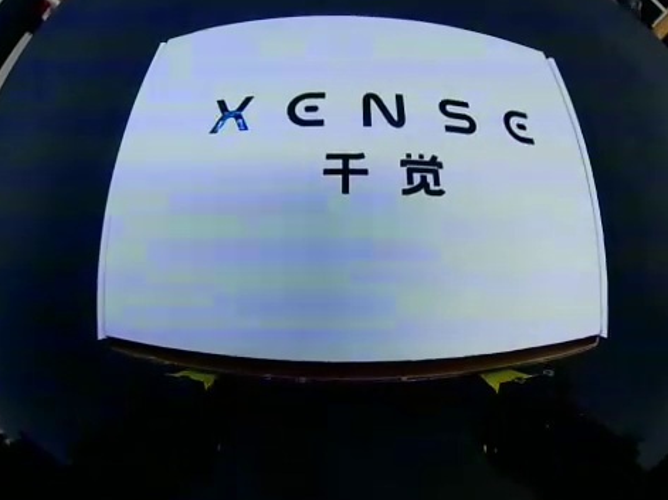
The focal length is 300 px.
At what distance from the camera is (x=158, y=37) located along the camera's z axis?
0.153m

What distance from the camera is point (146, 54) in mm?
151

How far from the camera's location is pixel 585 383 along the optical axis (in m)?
0.108

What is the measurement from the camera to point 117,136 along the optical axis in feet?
0.458

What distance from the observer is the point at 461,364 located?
0.252ft

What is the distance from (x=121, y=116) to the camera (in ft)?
0.466

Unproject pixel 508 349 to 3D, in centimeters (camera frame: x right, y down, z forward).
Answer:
(5.0, 2.9, 7.3)

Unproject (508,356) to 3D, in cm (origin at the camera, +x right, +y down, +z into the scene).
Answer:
(5.1, 3.1, 7.3)

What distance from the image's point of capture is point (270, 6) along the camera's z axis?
0.499 ft

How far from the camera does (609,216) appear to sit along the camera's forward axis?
123 millimetres

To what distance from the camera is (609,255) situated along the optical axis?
0.119 metres
